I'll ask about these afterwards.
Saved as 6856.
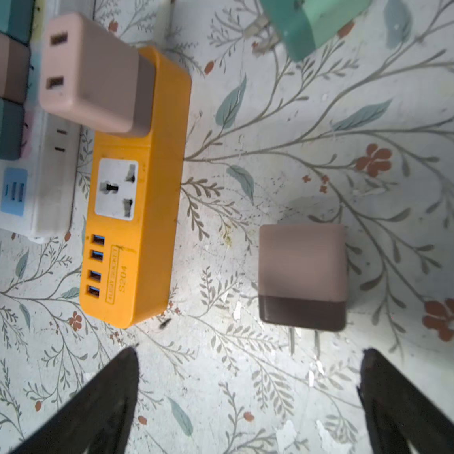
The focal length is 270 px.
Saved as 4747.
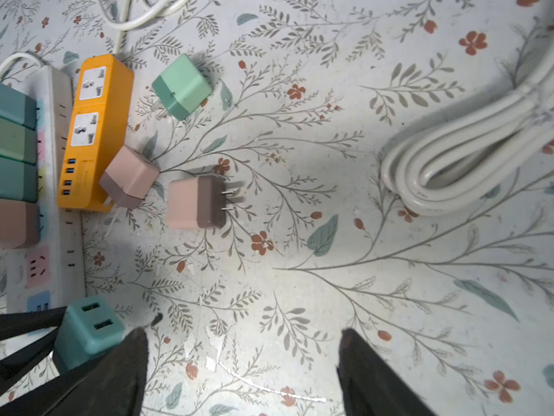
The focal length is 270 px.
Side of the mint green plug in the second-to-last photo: right.
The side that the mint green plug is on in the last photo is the left.
